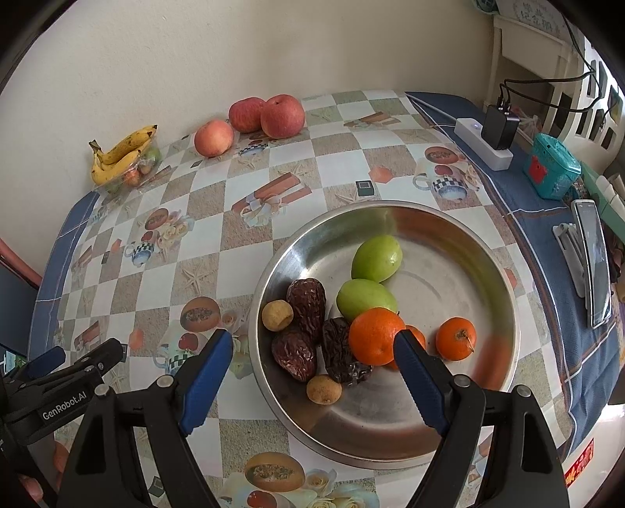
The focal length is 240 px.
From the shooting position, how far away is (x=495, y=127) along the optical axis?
224mm

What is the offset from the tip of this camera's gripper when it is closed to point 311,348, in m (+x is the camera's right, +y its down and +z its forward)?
(-0.001, 0.024, 0.044)

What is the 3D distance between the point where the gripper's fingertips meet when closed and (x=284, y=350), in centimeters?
5.3

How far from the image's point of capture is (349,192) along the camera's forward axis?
0.271 metres

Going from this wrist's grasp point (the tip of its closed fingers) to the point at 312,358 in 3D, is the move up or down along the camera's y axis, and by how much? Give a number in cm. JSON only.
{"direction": "down", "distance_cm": 3.1}

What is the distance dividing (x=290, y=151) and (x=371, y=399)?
0.330 m

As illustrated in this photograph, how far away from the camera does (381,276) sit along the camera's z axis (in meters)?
0.195

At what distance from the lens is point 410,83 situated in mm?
388

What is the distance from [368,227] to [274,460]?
232 millimetres

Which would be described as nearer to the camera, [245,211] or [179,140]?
[245,211]

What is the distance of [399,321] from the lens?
147 mm

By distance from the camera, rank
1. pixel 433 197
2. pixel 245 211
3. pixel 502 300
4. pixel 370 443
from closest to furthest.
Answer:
pixel 370 443 < pixel 502 300 < pixel 433 197 < pixel 245 211

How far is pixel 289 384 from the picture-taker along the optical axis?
0.570 feet

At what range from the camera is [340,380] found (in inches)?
6.40

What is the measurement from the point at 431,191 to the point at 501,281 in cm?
14.1

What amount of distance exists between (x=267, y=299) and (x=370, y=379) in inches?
4.25

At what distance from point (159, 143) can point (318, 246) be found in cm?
52.9

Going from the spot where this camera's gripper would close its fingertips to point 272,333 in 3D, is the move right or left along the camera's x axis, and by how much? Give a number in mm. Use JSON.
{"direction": "left", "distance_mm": 33}

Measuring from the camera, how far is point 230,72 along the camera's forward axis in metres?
0.349

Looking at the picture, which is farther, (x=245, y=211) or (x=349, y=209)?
(x=245, y=211)

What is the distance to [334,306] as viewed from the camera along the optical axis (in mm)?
213

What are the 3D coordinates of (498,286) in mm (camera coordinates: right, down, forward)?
(167, 16, 166)

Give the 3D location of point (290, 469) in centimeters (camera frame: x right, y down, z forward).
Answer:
(-1.8, 16.4, 14.5)

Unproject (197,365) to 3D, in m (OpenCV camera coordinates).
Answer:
(-0.044, 0.038, 0.080)

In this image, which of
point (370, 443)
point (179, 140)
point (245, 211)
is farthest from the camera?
point (179, 140)

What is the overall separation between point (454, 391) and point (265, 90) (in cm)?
55.7

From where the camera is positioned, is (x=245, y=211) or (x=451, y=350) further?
(x=245, y=211)
